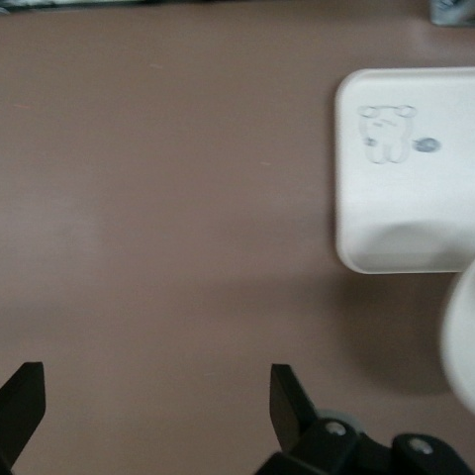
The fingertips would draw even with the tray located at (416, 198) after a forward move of 27 cm.
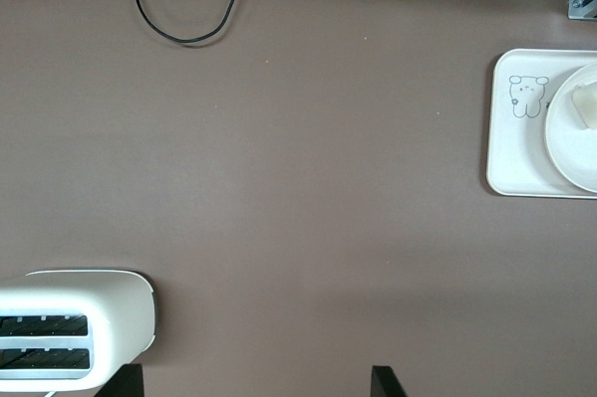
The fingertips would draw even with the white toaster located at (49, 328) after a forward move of 33 cm.
